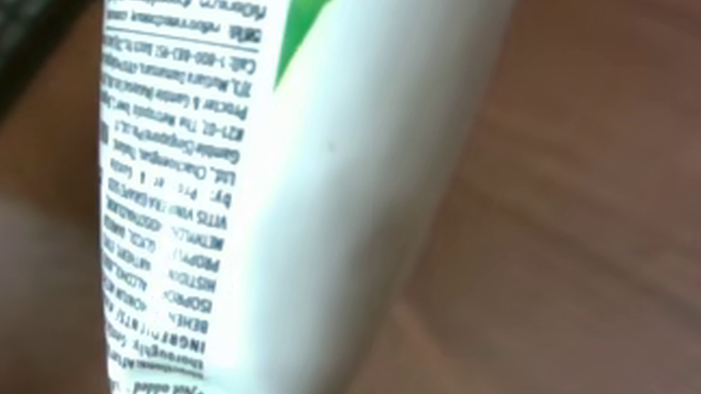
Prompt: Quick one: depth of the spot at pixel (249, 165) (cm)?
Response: Around 7 cm.

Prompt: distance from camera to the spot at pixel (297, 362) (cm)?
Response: Maybe 8 cm.

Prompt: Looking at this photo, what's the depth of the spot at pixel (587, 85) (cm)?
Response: Depth: 41 cm.

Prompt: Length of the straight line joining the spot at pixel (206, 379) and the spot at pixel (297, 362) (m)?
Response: Roughly 0.01 m.

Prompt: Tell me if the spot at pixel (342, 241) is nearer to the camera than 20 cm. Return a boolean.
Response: true

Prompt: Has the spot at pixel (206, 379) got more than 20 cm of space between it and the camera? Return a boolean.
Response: false

